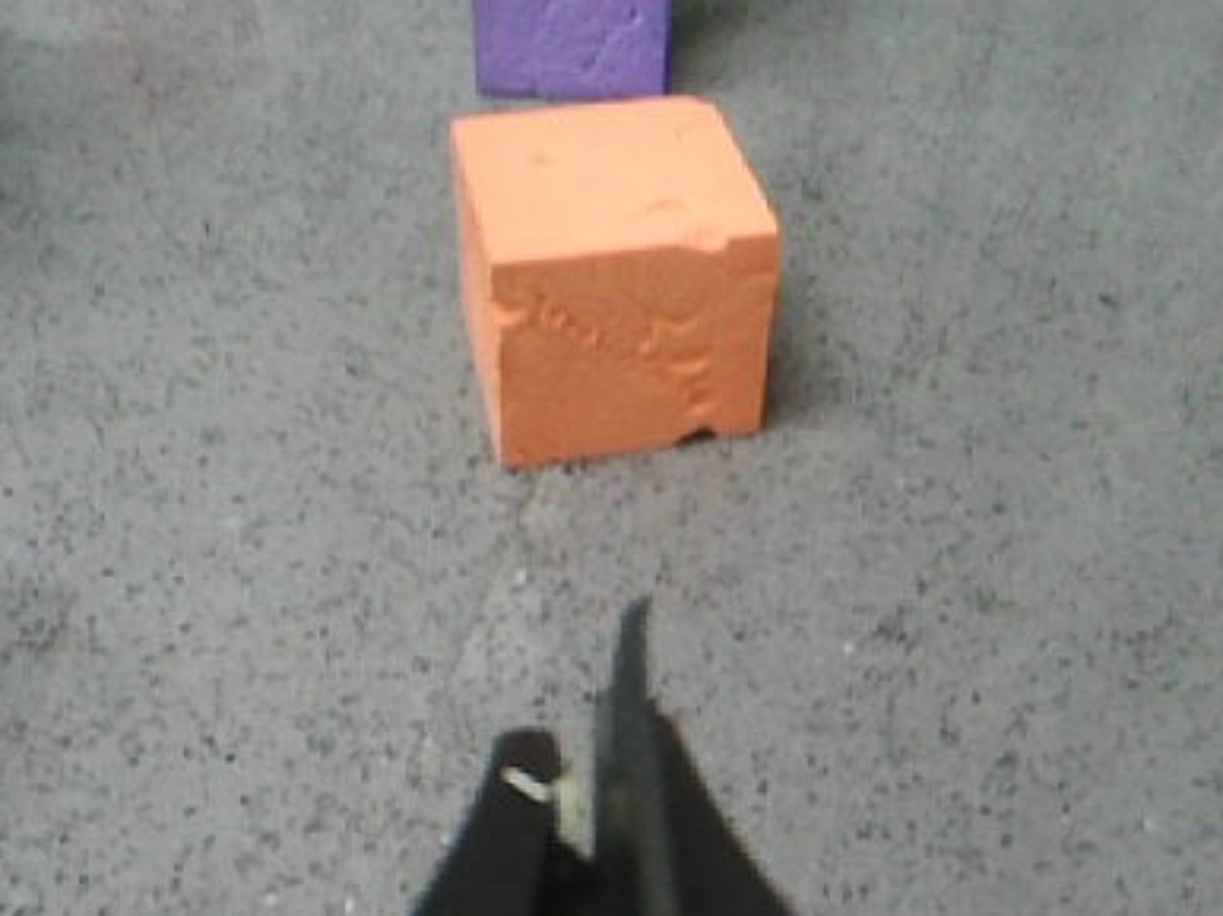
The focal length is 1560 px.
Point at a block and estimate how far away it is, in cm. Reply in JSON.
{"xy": [616, 223], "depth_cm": 33.1}
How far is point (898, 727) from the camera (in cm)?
30.4
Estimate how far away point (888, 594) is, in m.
0.330
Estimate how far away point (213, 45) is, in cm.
51.8
